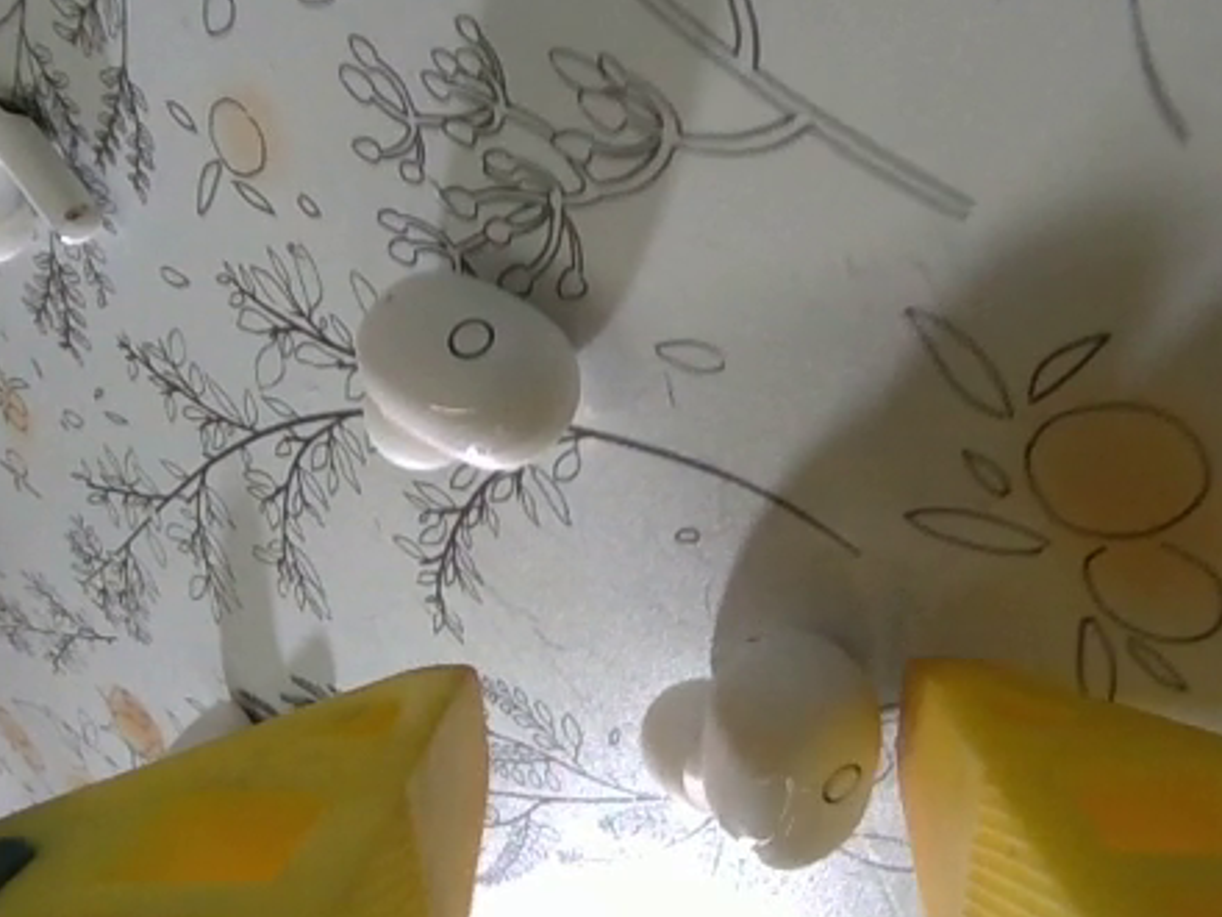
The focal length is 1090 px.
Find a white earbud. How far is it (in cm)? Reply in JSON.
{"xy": [767, 746], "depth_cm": 9.0}
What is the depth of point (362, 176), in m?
0.11
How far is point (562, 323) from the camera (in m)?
0.10
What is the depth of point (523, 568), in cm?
12.0
